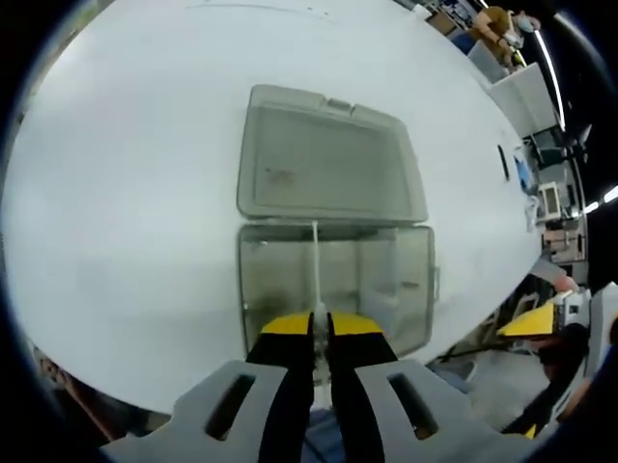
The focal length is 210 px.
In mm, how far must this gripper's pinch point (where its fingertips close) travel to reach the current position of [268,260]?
55

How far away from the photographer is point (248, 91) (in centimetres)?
16.8

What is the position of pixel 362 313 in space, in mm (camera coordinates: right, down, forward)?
(44, 88, 184)

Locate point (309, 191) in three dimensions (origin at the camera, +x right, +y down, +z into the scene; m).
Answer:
(-0.006, -0.025, 0.156)

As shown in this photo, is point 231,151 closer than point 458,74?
Yes

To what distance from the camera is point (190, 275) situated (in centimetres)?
13.5

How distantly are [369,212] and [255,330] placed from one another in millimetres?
140

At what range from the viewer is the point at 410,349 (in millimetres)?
150

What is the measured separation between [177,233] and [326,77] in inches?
9.17

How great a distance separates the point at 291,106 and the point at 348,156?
0.070 meters

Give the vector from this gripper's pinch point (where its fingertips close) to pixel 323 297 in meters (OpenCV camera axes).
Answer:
(0.008, 0.014, 0.049)

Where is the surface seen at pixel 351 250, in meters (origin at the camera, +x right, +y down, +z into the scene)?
(0.031, 0.024, 0.187)

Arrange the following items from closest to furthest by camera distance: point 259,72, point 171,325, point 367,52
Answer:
1. point 171,325
2. point 259,72
3. point 367,52

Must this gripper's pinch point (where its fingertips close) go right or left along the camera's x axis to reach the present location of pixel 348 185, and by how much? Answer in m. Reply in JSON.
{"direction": "right", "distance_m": 0.029}

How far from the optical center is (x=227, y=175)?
15.5 centimetres

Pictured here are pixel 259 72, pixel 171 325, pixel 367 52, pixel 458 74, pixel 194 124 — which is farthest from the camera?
pixel 458 74

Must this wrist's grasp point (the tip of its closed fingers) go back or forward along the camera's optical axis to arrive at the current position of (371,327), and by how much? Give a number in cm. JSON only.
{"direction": "back", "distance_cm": 4.1}

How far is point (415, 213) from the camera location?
18.2cm

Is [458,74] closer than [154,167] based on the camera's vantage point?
No

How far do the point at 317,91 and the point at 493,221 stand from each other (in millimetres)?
427

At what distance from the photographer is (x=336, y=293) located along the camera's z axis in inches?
6.98

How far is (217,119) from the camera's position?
155 millimetres

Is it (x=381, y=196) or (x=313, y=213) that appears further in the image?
(x=381, y=196)

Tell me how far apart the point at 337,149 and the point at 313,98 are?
5.3 centimetres

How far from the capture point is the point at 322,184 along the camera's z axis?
16.3cm

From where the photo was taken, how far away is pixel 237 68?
16.5cm

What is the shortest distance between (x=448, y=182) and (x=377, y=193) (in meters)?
0.164
